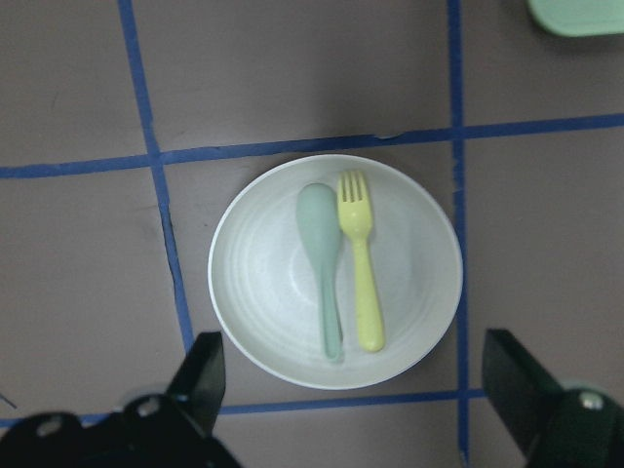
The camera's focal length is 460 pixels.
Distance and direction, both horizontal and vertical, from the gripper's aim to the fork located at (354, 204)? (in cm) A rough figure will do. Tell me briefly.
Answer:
About 1 cm right and 2 cm up.
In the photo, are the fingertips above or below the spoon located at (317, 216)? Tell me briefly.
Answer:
The fingertips appear below the spoon located at (317, 216) in the photo.
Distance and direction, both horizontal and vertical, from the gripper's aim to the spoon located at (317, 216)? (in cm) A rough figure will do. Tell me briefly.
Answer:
About 2 cm left and 1 cm up.
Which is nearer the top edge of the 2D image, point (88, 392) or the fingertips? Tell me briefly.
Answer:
The fingertips are nearer the top of the 2D image than point (88, 392).
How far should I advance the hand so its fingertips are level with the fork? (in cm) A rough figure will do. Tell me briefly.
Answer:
That'd be 20 cm.
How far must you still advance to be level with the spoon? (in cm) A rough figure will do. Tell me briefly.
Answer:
Looks like 21 cm.
